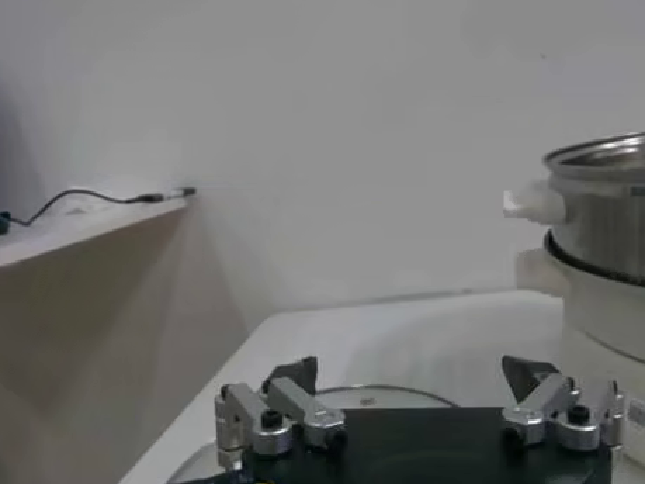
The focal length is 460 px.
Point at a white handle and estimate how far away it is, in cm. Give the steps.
Pixel: (537, 204)
Edges: (503, 202), (564, 202)
Span in pixels = 564 - 503 = 61 px
True span: about 4.7 cm
Depth = focal length * true span / span in pixels = 460 * 4.7 / 61 = 35.4 cm
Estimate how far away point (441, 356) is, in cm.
53.1
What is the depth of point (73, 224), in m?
0.551
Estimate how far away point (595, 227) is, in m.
0.305
